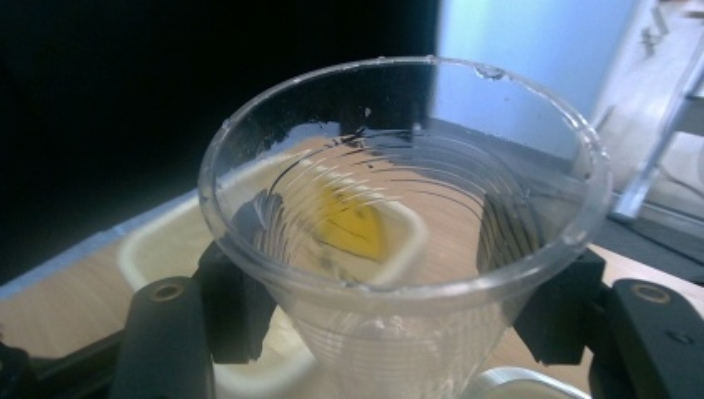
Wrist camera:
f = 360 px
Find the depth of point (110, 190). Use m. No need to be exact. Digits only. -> 1.09
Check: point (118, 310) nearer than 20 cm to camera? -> Nope.
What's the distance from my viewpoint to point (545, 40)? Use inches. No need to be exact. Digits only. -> 58
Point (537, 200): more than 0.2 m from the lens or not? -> Nope.
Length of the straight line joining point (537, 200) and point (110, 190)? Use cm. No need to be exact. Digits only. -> 127
